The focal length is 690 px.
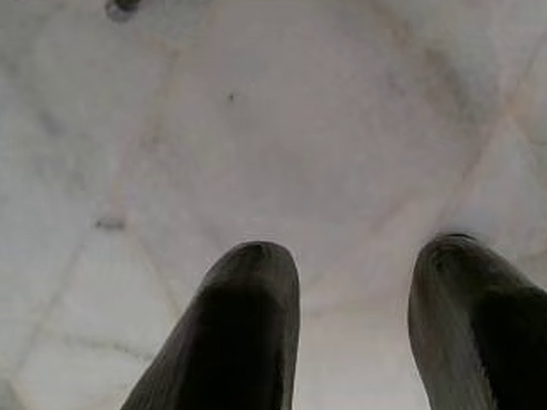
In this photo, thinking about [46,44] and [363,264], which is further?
[46,44]

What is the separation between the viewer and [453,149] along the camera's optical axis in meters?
0.660

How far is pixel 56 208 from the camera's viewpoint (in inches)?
29.74

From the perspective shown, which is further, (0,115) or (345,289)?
(0,115)

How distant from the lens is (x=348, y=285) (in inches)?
26.60

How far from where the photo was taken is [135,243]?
2.399 feet

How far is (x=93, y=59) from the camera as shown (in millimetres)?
756

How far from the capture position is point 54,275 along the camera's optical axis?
2.465 ft

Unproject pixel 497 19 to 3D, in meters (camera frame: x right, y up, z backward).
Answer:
(0.218, 0.181, -0.659)

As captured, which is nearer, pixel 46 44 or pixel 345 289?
pixel 345 289

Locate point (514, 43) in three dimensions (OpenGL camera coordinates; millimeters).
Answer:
(233, 157, -654)

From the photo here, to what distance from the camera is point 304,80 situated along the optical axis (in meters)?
0.699

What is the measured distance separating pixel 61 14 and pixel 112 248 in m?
0.269

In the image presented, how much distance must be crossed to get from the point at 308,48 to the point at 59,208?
1.043 ft

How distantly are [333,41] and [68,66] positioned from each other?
0.966 feet

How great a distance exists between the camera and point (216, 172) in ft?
2.345

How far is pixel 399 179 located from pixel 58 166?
1.211 ft
